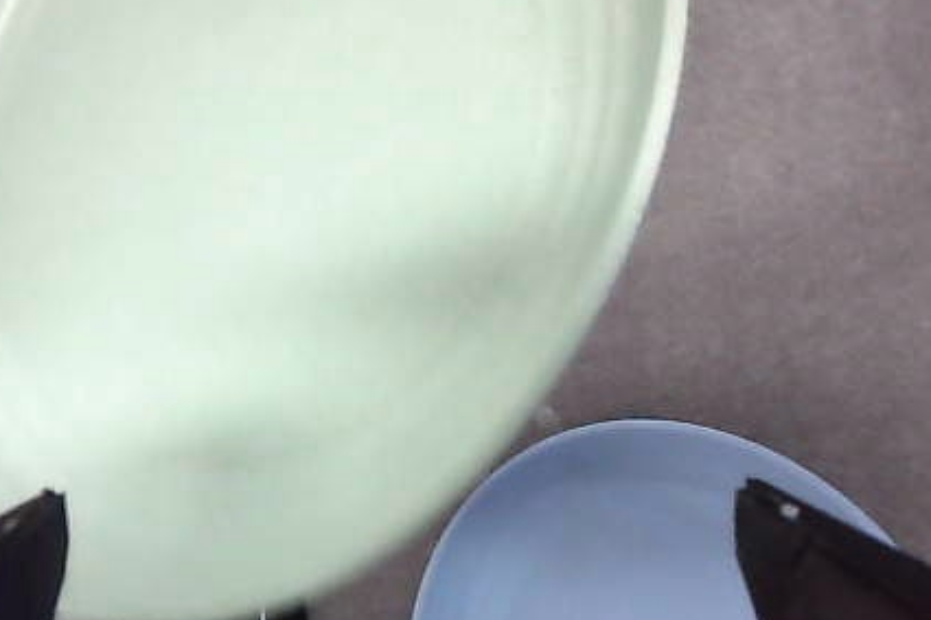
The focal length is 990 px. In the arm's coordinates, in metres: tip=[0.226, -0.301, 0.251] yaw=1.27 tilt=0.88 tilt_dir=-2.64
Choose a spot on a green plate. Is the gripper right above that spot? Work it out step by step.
Green plate: pixel (268, 95)
Spot straight below the gripper: (913, 519)
Error right in the image ≈ -0.084 m
Error up in the image ≈ 0.103 m
Image right, in the arm's axes = (cos(yaw), sin(yaw)) = (cos(1.27), sin(1.27)) = (0.296, 0.955)
Image up, in the arm's axes = (-sin(yaw), cos(yaw)) = (-0.955, 0.296)
Move = error right * image right + error up * image up = -0.084 * (0.296, 0.955) + 0.103 * (-0.955, 0.296) = (-0.123, -0.050) m
Goal = tip + move = (0.226, -0.301) + (-0.123, -0.050) = (0.103, -0.351) m
Length of the move = sqrt((-0.123)^2 + (-0.050)^2) = 0.133 m
Lined up (within 0.02 m)? 0.133 >= 0.02, so no
